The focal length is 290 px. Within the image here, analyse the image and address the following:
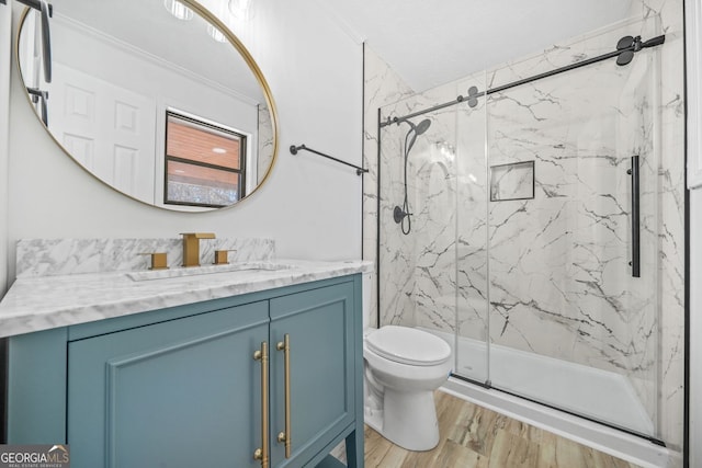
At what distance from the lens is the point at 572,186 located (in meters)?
2.16

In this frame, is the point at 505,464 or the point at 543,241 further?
the point at 543,241

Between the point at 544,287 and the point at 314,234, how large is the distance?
184 centimetres

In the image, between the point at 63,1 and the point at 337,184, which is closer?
the point at 63,1

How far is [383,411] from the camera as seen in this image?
1.59m

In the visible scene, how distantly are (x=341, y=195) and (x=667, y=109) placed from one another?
174 centimetres

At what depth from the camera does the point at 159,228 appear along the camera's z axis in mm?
1075

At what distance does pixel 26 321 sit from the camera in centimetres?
45

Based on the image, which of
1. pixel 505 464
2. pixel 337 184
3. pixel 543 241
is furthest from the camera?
pixel 543 241

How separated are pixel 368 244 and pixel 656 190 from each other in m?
1.66

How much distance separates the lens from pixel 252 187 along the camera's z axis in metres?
1.34

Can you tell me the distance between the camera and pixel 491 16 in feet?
6.25

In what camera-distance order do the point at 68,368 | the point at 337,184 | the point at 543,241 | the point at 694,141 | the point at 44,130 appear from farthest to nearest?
the point at 543,241 > the point at 337,184 > the point at 694,141 > the point at 44,130 > the point at 68,368

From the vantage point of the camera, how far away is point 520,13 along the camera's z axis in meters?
1.88

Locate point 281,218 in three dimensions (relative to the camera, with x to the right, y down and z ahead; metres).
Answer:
(-0.36, -0.08, 1.51)

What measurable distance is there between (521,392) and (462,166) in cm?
150

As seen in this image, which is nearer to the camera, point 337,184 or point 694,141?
point 694,141

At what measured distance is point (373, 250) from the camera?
7.45ft

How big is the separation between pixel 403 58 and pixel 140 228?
7.39ft

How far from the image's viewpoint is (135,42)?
1021 mm

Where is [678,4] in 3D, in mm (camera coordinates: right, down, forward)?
(1512, -1059, 1342)

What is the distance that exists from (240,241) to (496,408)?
1735 mm

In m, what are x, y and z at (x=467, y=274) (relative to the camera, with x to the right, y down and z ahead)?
(0.85, 0.30, 2.12)
